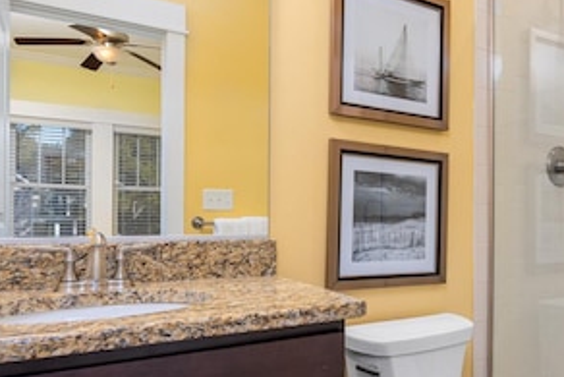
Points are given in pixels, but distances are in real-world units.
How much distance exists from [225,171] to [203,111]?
18 cm

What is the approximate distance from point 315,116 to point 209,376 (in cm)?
95

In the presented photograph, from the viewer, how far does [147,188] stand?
4.74 ft

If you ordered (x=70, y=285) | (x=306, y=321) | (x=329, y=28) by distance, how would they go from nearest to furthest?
(x=306, y=321) → (x=70, y=285) → (x=329, y=28)

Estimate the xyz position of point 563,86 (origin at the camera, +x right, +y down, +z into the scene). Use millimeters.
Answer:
(1145, -422, 1857)

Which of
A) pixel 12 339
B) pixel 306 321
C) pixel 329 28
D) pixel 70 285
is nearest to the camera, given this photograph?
pixel 12 339

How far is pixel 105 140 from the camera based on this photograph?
1433 mm

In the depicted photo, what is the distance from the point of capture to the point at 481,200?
6.06 ft

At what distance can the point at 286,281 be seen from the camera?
1387 millimetres

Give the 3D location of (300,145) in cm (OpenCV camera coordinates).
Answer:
(8, -13, 160)

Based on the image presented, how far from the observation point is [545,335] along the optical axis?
5.96 ft

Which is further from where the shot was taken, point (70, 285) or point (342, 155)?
point (342, 155)

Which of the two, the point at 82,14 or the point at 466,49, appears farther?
the point at 466,49

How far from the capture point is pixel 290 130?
159cm

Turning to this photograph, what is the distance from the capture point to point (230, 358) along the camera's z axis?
0.89m

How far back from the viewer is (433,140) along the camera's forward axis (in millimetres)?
1776

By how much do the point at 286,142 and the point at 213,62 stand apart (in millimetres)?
300

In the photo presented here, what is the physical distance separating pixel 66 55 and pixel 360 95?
2.65 ft

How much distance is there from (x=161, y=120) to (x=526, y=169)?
1344 mm

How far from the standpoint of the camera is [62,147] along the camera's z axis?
1.39m

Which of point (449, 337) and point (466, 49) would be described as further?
point (466, 49)

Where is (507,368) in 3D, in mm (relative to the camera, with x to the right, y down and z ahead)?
(905, 723, 1836)

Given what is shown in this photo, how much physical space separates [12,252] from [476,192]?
145 centimetres
